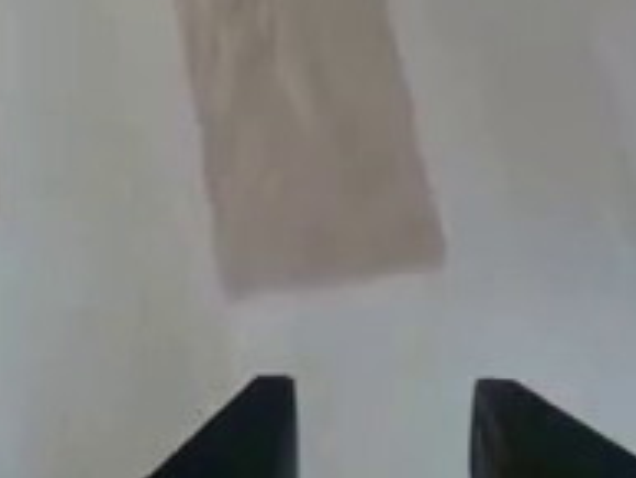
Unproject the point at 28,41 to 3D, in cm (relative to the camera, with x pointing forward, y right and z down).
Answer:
(23.2, -6.4, -4.3)

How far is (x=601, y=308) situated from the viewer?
0.22 meters

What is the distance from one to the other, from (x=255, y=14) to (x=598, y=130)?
0.260 ft

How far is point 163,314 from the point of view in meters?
0.21

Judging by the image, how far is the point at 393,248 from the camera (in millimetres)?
222

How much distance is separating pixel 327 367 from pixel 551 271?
5.1cm

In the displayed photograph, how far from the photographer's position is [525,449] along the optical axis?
0.09 meters

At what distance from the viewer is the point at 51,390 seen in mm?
207

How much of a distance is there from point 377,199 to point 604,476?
14.6 centimetres

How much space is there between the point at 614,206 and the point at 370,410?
69 millimetres

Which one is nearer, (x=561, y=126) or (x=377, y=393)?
(x=377, y=393)

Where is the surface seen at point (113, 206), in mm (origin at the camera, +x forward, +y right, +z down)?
(221, -43, -7)

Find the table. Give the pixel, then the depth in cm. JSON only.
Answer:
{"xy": [383, 433], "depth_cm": 20.9}

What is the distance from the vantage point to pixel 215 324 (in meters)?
0.21

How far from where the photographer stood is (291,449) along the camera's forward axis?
89 mm

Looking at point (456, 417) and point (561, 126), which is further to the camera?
point (561, 126)

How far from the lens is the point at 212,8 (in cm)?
23.8
